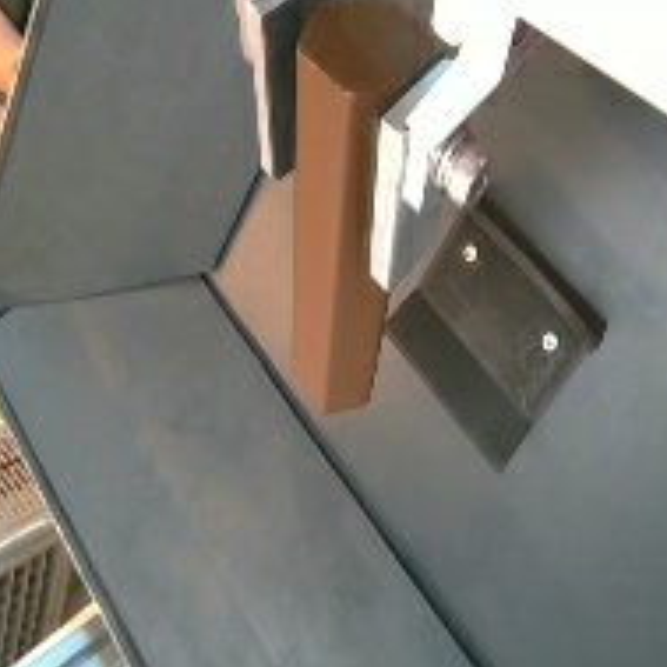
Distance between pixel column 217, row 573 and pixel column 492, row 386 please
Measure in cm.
The distance is about 25.7cm.
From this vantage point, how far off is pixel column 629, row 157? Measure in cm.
Looks like 37.3cm.
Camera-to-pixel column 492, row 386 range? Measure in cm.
About 42.6cm from the camera.
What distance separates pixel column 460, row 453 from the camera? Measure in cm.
The camera is 45.6cm from pixel column 460, row 453.
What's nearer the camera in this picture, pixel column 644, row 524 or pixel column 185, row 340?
That's pixel column 644, row 524.
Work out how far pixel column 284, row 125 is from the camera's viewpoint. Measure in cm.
Depth: 14.3cm.
